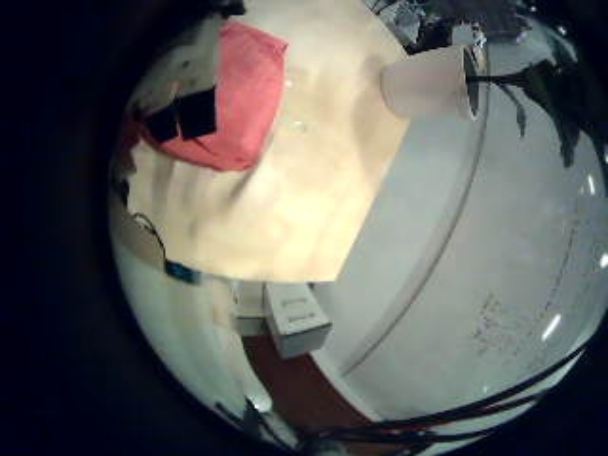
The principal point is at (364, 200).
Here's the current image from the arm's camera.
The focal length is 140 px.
is point x=350, y=225 further away than 600 millimetres from cam
Answer: nope
is point x=348, y=192 further away than 550 millimetres from cam
Answer: nope
is point x=325, y=187 further away than 100 millimetres from cam
Answer: yep
